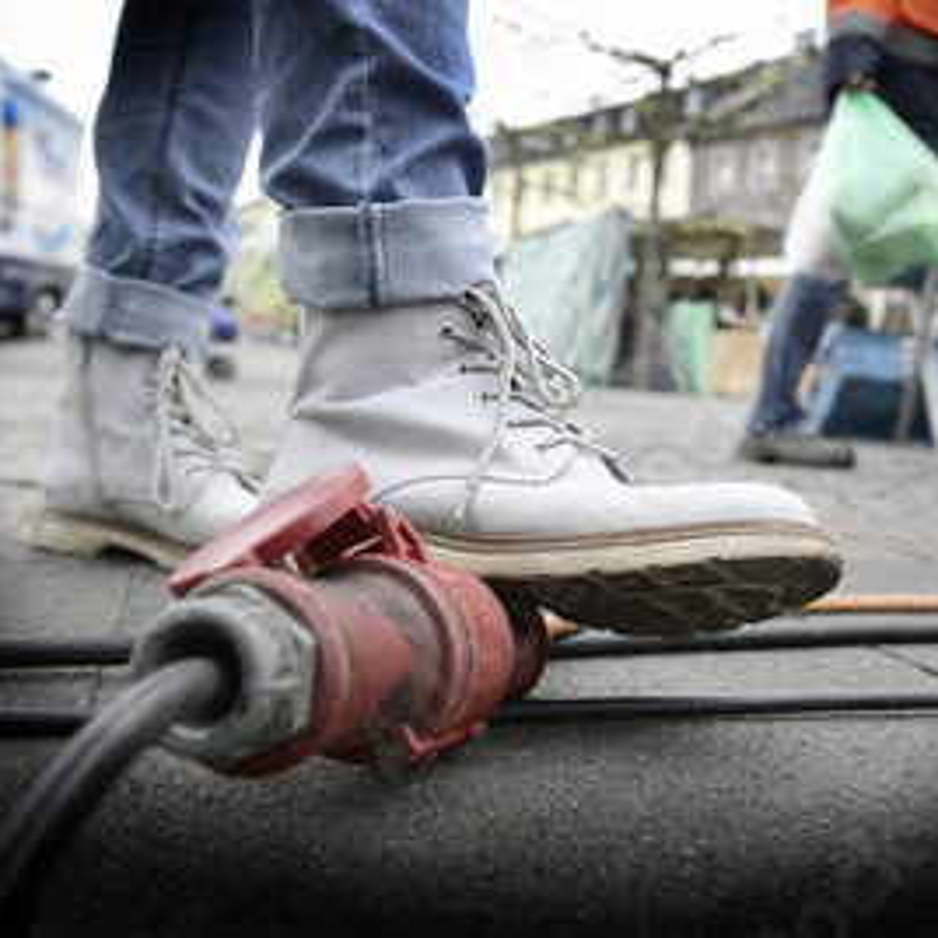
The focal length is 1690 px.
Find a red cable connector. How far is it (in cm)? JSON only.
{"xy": [341, 638], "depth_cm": 77.3}
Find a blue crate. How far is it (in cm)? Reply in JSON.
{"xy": [880, 386], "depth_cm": 373.0}
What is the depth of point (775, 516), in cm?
97.8
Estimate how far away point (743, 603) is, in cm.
98.8
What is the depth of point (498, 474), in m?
1.04
